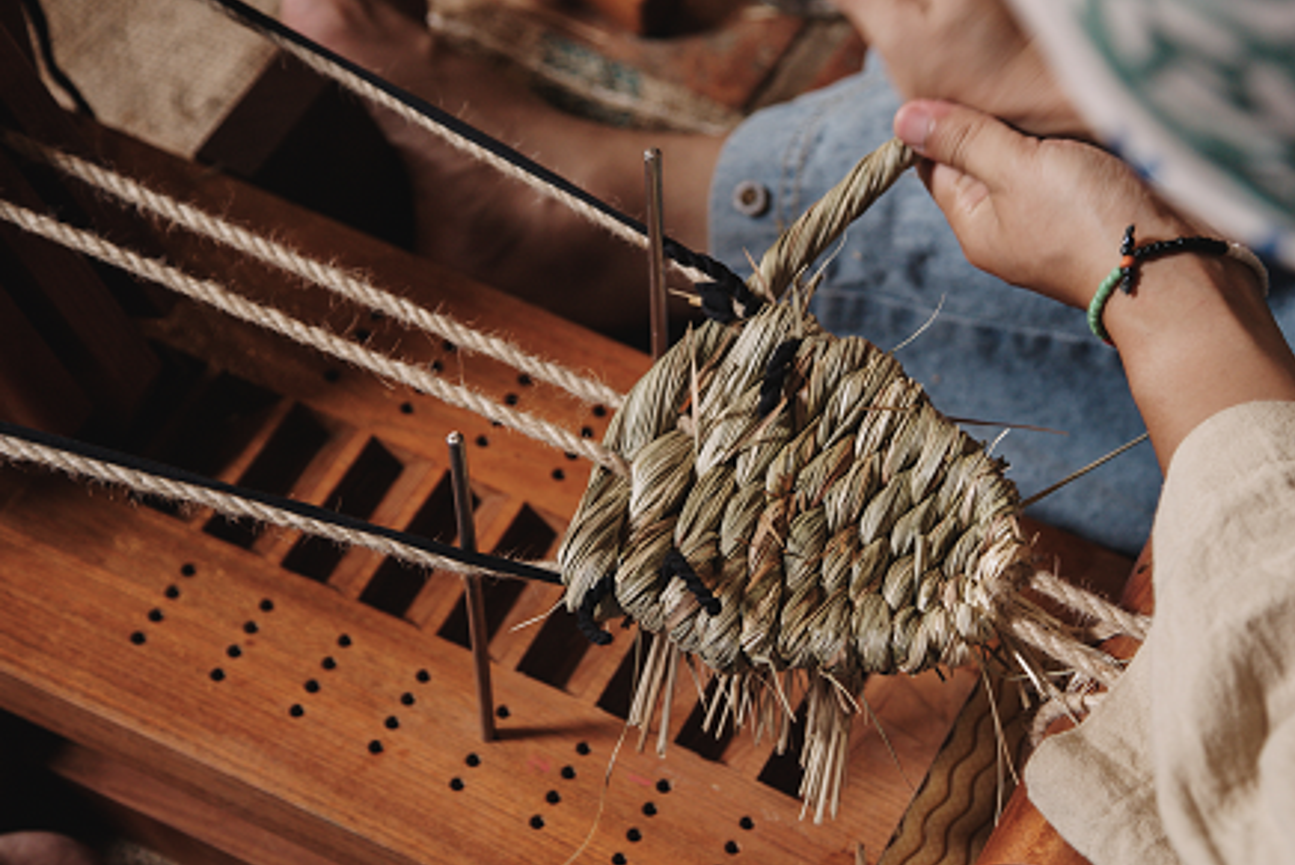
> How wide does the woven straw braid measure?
Approximately 11.7 cm.
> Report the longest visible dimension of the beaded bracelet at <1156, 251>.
Approximately 6.3 cm.
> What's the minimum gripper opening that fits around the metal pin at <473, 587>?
Approximately 0.6 cm.
